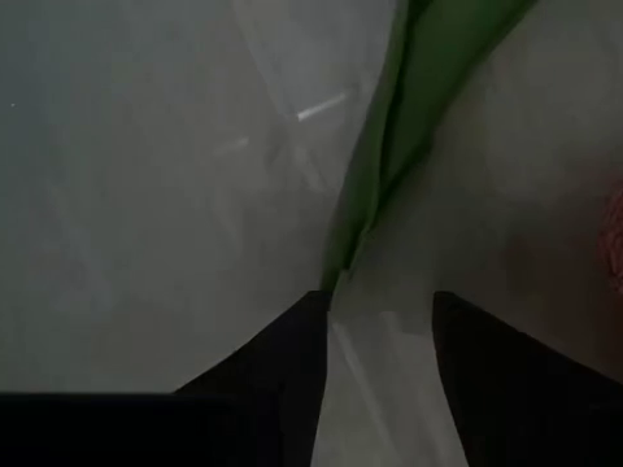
The surface at (x=479, y=161) vs the surface at (x=51, y=158): is the first one nearer the camera? True or false?
True.
What distance is there between the surface at (x=479, y=161) and the surface at (x=370, y=245)?
3.5 centimeters.
Depth reading at the surface at (x=611, y=179)?
9.2 centimeters.
